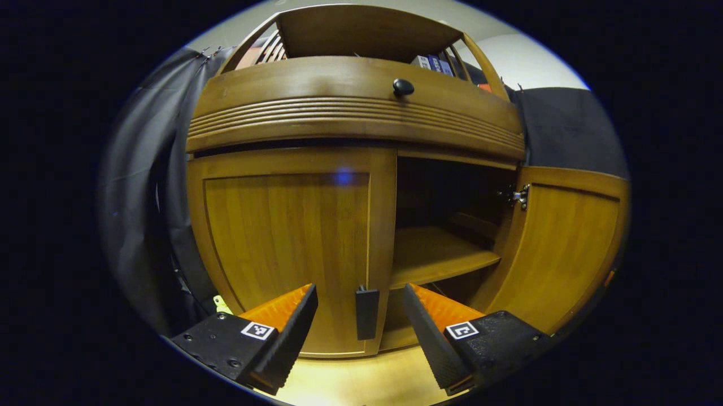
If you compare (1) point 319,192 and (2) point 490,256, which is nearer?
(1) point 319,192

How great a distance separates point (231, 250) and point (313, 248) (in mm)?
110

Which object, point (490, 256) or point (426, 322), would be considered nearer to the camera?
point (426, 322)

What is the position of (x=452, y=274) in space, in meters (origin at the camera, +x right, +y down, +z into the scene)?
(0.159, 0.136, 0.262)

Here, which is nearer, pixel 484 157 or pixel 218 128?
pixel 218 128

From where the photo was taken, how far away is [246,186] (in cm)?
16.6

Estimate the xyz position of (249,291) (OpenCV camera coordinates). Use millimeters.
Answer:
(-163, 144, 199)

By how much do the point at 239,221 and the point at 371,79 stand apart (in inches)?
9.37

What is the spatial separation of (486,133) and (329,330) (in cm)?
44.4

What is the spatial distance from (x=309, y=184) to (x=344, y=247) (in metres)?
0.093

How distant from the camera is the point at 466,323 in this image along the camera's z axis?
64mm

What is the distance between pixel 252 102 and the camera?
0.140 meters

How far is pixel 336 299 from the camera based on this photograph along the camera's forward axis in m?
0.228

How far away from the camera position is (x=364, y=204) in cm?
19.8

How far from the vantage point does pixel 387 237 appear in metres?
0.217

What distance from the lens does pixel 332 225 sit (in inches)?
7.75

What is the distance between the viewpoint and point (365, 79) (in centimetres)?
15.5
